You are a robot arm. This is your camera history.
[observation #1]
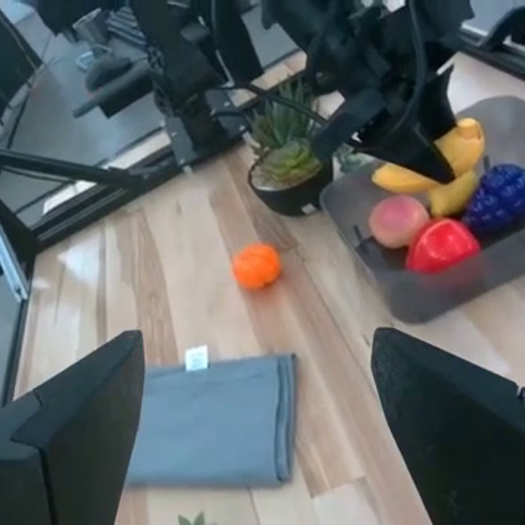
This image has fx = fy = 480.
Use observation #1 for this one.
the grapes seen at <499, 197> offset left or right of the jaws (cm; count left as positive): -23.3
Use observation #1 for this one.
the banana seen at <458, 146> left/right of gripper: right
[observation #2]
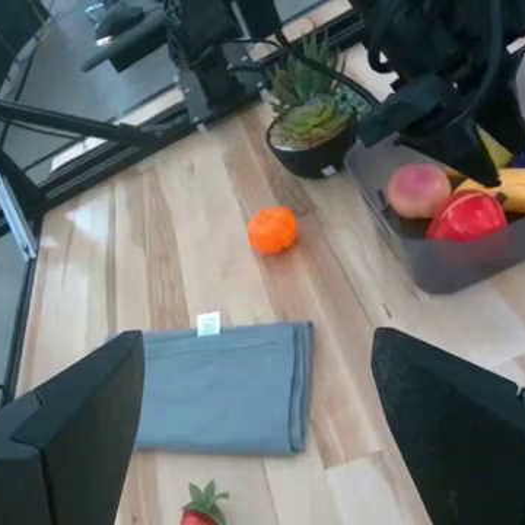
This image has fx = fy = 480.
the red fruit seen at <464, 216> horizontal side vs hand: right
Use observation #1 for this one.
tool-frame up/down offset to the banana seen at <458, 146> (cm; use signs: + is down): -1.4
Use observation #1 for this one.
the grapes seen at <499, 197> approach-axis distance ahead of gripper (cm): 30.4
